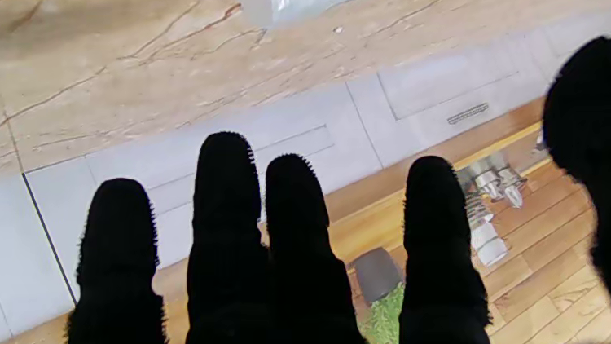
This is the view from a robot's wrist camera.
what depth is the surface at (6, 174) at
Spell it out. thirty-eight centimetres
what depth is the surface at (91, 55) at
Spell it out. twenty-three centimetres
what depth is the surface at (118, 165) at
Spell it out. forty-three centimetres
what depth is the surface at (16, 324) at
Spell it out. thirty-nine centimetres
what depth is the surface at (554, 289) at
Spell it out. fifty-six centimetres
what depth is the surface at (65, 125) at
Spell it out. thirty-two centimetres
